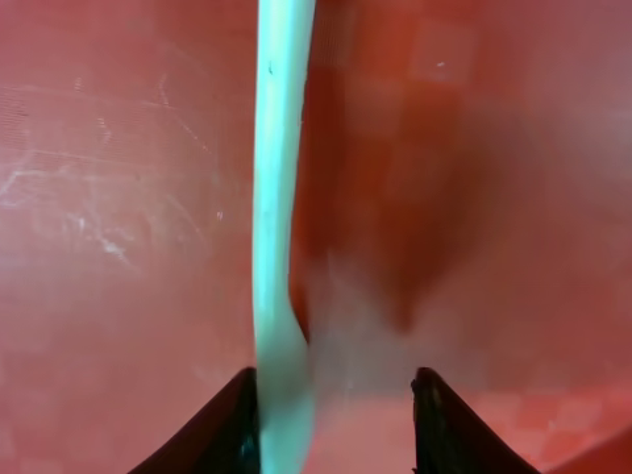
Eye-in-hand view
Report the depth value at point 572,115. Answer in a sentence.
It's roughly 0.088 meters from the lens.

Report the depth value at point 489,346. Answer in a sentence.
It's roughly 0.110 meters from the lens.

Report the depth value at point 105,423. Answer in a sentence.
It's roughly 0.119 meters from the lens.

